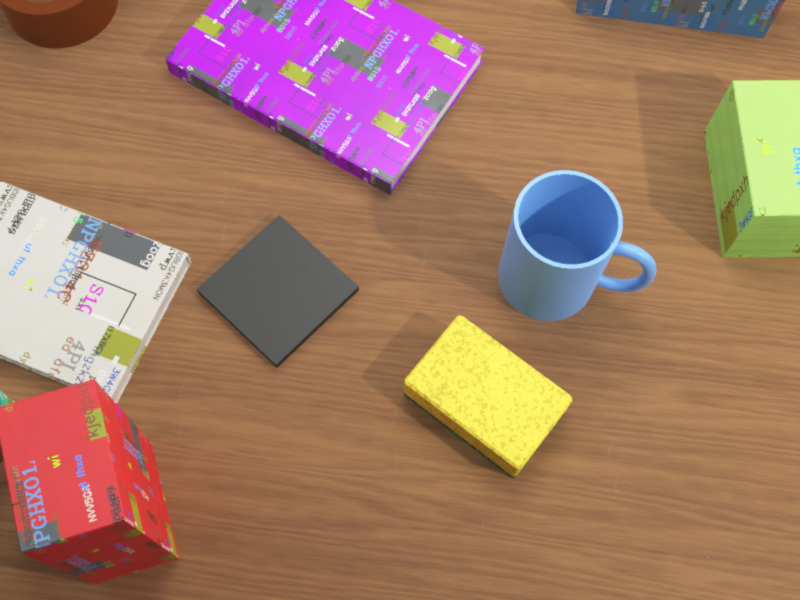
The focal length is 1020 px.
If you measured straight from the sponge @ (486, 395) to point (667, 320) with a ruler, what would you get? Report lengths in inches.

6.8 in

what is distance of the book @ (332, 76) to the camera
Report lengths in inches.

34.2 in

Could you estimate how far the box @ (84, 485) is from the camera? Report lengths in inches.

23.3 in

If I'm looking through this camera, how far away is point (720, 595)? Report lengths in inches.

29.0 in

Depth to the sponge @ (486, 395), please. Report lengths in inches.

29.6 in

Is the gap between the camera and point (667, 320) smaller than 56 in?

Yep

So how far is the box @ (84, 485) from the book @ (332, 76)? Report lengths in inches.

16.8 in

